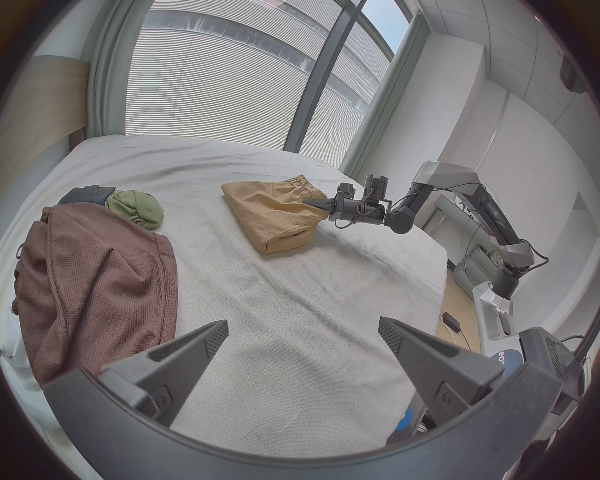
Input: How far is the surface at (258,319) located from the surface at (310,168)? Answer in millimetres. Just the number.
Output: 1039
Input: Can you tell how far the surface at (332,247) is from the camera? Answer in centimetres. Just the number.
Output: 41.1
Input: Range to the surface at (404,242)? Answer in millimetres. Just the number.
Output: 652
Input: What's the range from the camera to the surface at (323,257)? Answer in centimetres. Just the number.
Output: 36.9
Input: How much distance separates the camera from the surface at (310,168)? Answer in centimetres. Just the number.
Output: 104.9
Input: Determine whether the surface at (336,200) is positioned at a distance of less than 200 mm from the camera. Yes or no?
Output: no
